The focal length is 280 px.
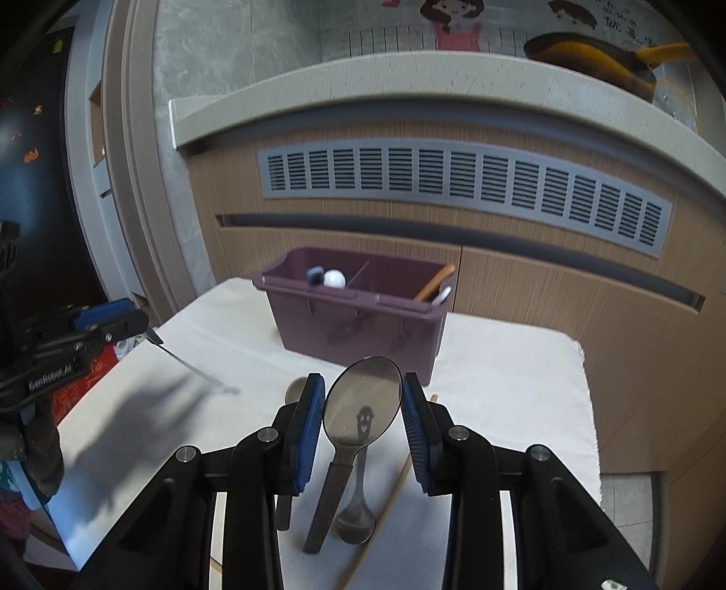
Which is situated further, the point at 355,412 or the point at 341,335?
the point at 341,335

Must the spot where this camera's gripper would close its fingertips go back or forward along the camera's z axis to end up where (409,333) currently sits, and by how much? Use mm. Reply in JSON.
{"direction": "forward", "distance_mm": 106}

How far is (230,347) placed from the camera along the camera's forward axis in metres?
0.33

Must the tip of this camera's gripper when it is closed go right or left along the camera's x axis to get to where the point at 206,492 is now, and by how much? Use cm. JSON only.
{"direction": "left", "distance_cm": 4.6}

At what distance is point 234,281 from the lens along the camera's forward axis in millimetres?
474

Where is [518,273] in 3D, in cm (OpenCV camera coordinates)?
(19.8, -4.4, 31.0)

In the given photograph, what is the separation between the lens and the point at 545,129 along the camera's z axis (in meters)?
0.20

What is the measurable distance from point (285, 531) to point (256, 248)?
433 mm

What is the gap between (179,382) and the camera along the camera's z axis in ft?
0.92

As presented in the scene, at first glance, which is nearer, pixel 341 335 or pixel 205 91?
pixel 341 335

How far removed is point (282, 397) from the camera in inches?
10.59

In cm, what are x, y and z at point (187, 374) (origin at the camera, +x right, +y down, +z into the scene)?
(-21.5, 8.1, 29.1)

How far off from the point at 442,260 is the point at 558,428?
0.804 feet

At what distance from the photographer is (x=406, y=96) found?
23.4cm

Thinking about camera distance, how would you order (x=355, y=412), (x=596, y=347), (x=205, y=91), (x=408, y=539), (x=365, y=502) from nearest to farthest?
1. (x=355, y=412)
2. (x=408, y=539)
3. (x=365, y=502)
4. (x=596, y=347)
5. (x=205, y=91)

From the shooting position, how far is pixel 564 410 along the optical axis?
0.22m

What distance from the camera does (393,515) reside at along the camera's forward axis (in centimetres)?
16.7

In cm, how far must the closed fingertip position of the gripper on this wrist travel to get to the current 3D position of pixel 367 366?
1.3

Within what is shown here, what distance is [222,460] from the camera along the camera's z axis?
68 mm

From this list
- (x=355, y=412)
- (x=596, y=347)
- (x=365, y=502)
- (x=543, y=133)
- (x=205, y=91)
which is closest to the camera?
(x=355, y=412)

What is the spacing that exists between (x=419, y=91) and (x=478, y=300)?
27.1 cm

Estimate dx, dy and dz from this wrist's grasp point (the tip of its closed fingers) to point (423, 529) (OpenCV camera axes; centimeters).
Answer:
(4.4, 12.6, 2.5)

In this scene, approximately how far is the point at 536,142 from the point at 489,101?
68 millimetres

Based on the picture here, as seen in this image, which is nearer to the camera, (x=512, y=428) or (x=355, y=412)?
(x=355, y=412)

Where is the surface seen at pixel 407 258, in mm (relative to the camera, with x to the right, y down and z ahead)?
(48, -51, 281)

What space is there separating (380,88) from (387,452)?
360mm

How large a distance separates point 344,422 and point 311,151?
338mm
